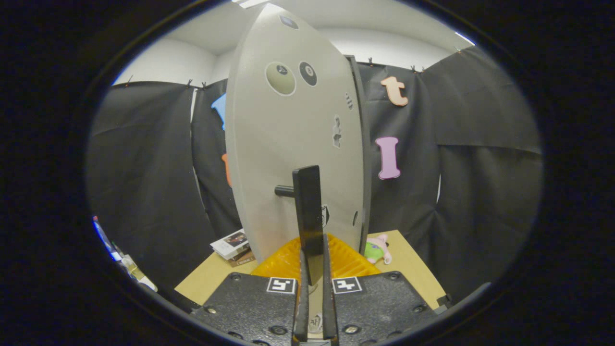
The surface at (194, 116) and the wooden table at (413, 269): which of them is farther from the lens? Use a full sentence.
Of the surface at (194, 116) and the wooden table at (413, 269), the one sitting further away is the surface at (194, 116).
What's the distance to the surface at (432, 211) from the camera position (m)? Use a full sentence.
Seen from the camera, the surface at (432, 211) lies at a depth of 0.935 metres.
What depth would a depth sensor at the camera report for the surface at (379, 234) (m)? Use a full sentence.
From the viewpoint of this photo, the surface at (379, 234) is 0.904 metres away.
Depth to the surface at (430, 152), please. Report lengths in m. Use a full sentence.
Looking through the camera, the surface at (430, 152) is about 0.865 metres away.
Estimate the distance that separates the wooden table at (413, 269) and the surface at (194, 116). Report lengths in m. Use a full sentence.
The wooden table at (413, 269) and the surface at (194, 116) sit about 1.831 metres from each other.
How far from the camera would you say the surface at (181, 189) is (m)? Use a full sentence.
The surface at (181, 189) has a depth from the camera of 0.821 metres.
